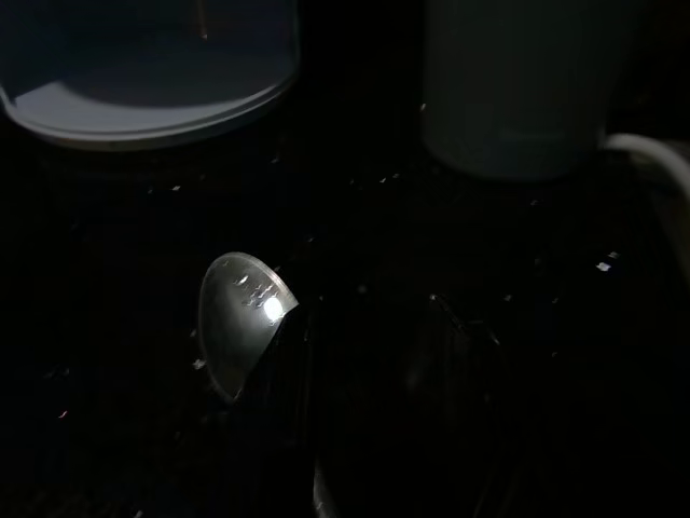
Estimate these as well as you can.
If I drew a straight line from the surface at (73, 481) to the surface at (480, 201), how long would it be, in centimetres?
23.5 centimetres
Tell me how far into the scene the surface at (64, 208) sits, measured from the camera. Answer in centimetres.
26.4 centimetres
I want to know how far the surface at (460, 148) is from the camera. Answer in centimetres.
26.8 centimetres
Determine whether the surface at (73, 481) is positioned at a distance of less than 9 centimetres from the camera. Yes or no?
no
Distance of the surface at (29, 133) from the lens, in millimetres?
319 millimetres
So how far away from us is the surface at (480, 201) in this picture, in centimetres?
25.7 centimetres
